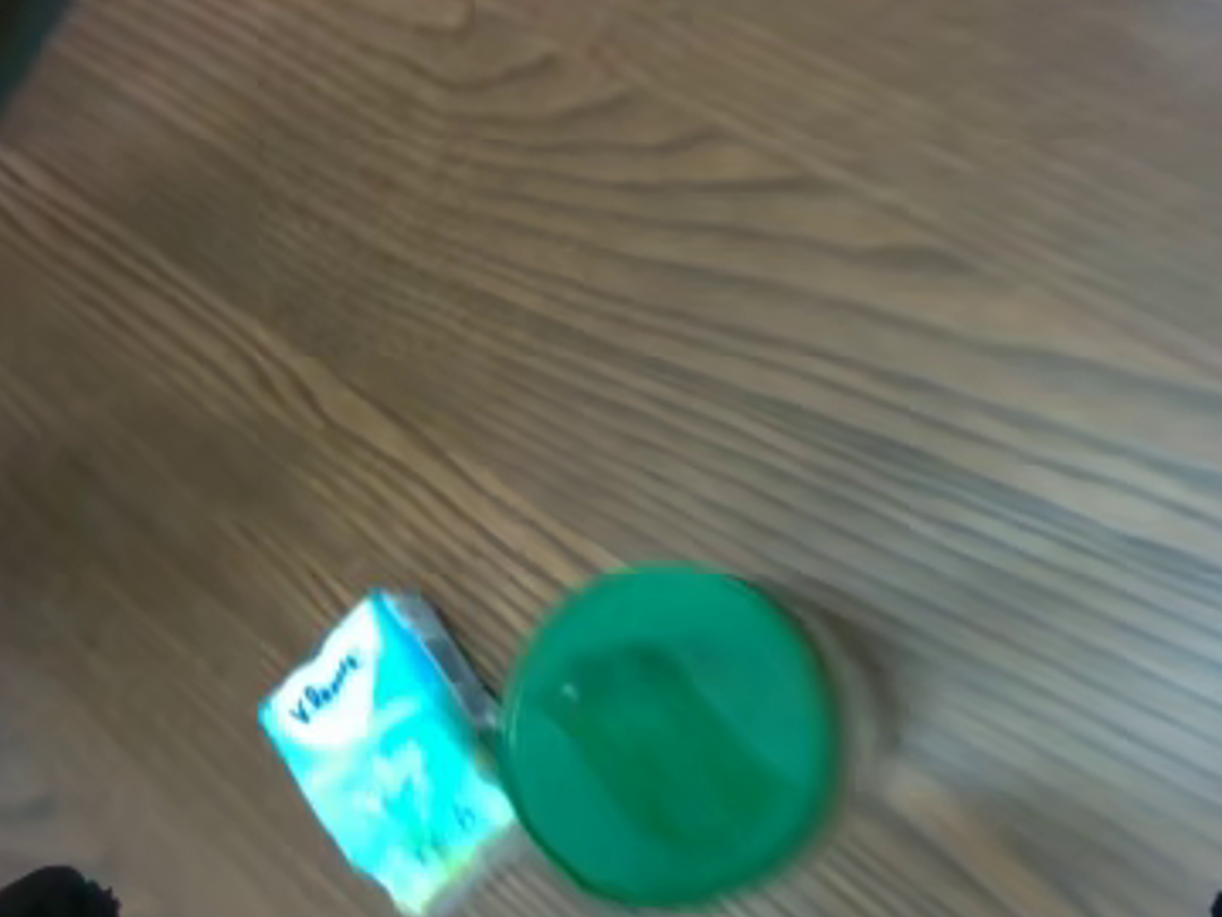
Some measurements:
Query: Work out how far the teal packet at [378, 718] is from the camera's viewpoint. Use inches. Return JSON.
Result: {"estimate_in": 11.4}
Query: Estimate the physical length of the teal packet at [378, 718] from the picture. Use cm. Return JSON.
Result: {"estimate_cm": 7.6}
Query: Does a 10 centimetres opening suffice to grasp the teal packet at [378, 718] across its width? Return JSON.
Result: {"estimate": true}
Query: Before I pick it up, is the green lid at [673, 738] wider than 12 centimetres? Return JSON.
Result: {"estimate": false}
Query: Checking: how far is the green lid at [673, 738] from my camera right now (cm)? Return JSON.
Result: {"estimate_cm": 20.8}
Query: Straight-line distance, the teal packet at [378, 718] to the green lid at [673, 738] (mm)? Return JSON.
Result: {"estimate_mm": 113}
